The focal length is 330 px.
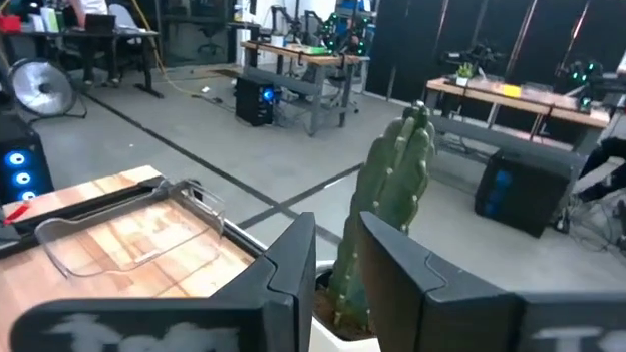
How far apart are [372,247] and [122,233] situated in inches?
27.31

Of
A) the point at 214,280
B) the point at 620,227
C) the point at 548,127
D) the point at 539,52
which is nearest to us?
the point at 214,280

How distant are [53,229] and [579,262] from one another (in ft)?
8.58

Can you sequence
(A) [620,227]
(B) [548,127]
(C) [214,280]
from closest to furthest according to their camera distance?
(C) [214,280] → (A) [620,227] → (B) [548,127]

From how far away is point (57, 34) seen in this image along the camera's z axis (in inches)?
126.85

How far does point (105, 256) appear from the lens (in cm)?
58.9

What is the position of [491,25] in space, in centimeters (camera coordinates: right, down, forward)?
(205.6, -173.7, 373.3)

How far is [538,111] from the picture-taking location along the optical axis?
2.14 m

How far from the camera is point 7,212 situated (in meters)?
0.63

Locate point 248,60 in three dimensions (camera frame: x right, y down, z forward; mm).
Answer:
(-754, -1343, 3780)

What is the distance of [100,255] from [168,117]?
3.47m

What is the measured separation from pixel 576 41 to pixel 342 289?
4.18 meters

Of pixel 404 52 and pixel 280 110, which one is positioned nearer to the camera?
pixel 280 110

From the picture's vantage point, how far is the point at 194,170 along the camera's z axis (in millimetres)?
2681

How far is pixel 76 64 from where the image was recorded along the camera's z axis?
3.81m

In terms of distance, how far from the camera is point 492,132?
2.42 metres

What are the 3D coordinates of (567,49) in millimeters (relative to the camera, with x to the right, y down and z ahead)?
(2610, -1297, 3321)

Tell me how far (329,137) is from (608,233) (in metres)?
2.54

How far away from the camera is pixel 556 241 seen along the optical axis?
2204mm

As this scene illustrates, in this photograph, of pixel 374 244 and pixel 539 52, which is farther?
pixel 539 52

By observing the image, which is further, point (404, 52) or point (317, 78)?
point (404, 52)

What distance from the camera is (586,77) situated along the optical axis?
7.410 ft

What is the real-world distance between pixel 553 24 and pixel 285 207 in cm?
337.2
